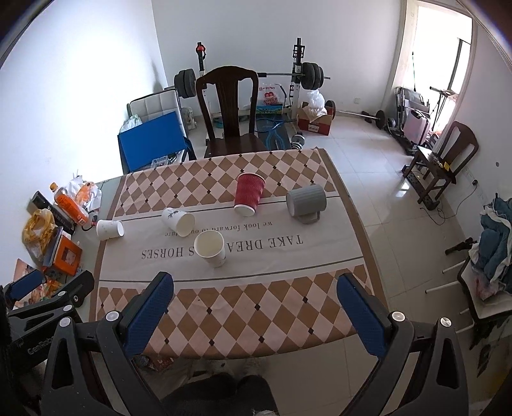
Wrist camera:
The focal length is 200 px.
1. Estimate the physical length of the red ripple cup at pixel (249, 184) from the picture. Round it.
5 in.
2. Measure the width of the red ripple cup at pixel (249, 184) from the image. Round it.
3 in.
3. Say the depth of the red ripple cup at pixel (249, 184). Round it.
23 in.
